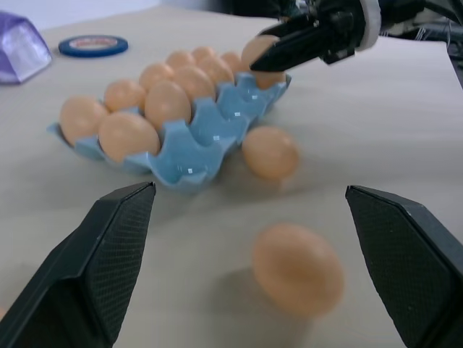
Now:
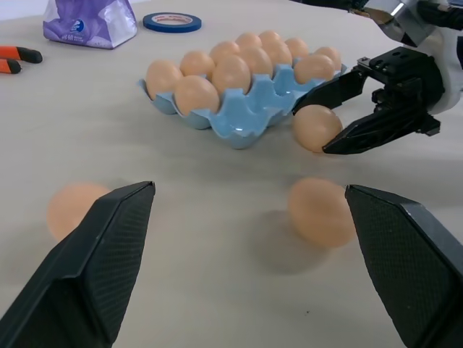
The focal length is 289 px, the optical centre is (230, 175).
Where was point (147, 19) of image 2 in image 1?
[63, 45]
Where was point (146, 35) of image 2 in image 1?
[64, 62]
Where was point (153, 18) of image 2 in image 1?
[71, 43]
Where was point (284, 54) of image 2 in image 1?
[224, 71]
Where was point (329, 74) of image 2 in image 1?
[275, 87]
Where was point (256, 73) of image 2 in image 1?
[196, 98]
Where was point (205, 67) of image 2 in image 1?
[134, 98]
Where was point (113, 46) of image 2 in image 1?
[21, 80]
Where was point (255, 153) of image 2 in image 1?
[211, 195]
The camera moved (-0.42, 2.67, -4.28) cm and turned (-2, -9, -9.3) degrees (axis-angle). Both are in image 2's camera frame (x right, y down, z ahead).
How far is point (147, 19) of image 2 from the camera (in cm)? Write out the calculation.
In image 1: (63, 45)
Lens distortion: small
With the camera's turn undone = (63, 45) rotated by (2, 9, 9.3) degrees = (139, 21)
Disparity in x = 139 - 147 = -8 px, too small to triangulate
Depth ~ 55.2 cm
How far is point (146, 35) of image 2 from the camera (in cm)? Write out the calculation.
In image 1: (64, 62)
Lens distortion: small
With the camera's turn undone = (64, 62) rotated by (2, 9, 9.3) degrees = (137, 38)
Disparity in x = 137 - 146 = -9 px, too small to triangulate
Depth ~ 50.8 cm
